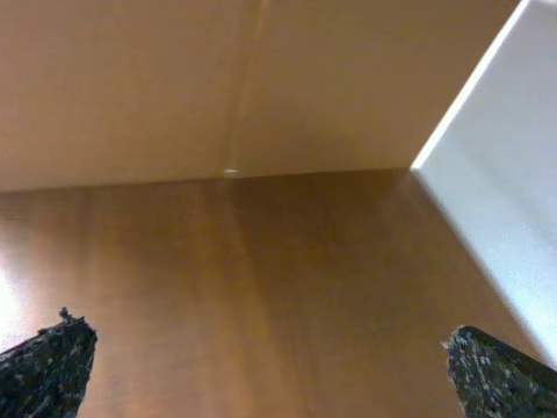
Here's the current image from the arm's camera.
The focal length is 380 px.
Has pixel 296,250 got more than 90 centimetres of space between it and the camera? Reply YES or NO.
NO

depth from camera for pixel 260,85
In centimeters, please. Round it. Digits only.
54

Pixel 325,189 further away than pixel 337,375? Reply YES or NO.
YES

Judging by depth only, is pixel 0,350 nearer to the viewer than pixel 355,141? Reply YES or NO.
YES

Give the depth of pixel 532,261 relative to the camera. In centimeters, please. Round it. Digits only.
60

